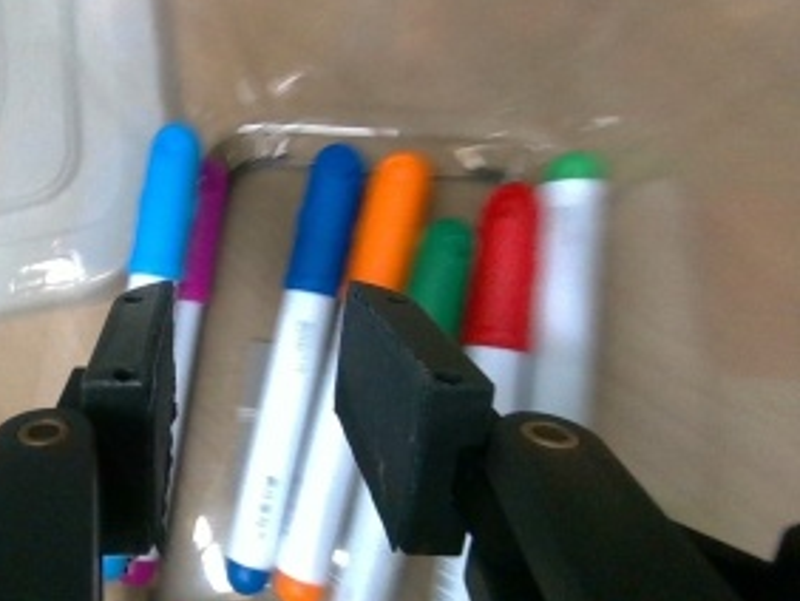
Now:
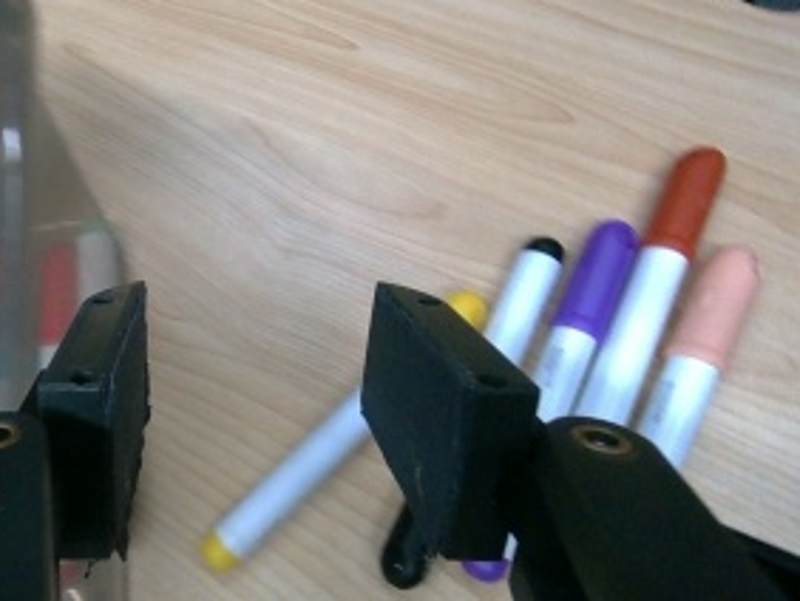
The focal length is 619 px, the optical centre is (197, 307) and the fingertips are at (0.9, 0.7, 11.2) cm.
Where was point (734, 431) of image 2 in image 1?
out of view
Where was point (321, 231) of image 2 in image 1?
out of view
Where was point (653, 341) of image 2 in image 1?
out of view
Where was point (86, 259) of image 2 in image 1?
[563, 218]
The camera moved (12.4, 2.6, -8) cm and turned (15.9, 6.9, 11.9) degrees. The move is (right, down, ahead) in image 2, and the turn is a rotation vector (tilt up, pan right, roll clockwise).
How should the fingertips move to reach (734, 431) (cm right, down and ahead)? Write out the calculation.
Match in image 1: out of view, so can't triangulate
Estimated depth ≈ 20.2 cm
Right of the camera ≈ 17.7 cm
Down from the camera ≈ 4.1 cm
Offset = (right, down, depth) - fingertips = (17.7, 4.1, 20.2) - (0.9, 0.7, 11.2) = (16.8, 3.4, 9.0) cm
Between the fingers? no
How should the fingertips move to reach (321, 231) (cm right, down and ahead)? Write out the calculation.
Match in image 1: out of view, so can't triangulate
Estimated depth ≈ 26.0 cm
Right of the camera = (x - centre x) · depth / focal length = (321 - 197) · 26.0 / 619 = 5.2 cm
Down from the camera = (y - centre y) · depth / focal length = (231 - 307) · 26.0 / 619 = -3.2 cm
Offset = (right, down, depth) - fingertips = (5.2, -3.2, 26.0) - (0.9, 0.7, 11.2) = (4.3, -3.9, 14.8) cm
Between the fingers? no
